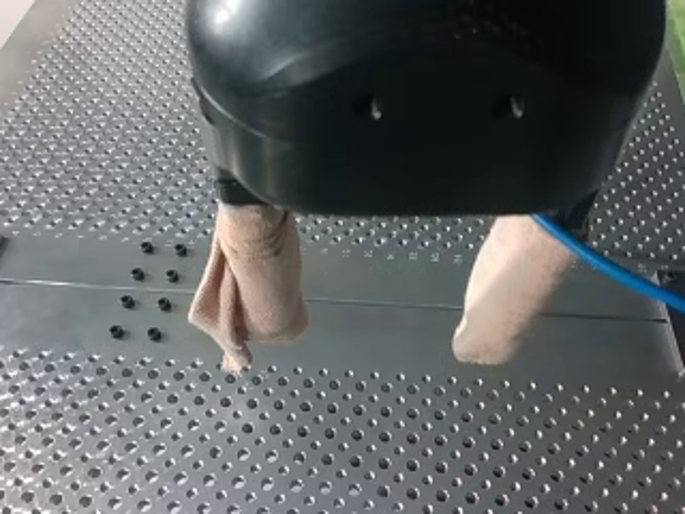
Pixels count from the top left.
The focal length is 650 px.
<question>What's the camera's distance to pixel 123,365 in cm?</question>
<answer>51</answer>
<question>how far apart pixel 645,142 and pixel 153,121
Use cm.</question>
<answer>52</answer>
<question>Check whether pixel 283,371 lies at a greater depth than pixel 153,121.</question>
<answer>no</answer>
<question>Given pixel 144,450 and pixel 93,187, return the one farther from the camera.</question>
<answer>pixel 93,187</answer>
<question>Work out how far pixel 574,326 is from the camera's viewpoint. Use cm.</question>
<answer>53</answer>
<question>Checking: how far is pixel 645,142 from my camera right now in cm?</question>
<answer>67</answer>
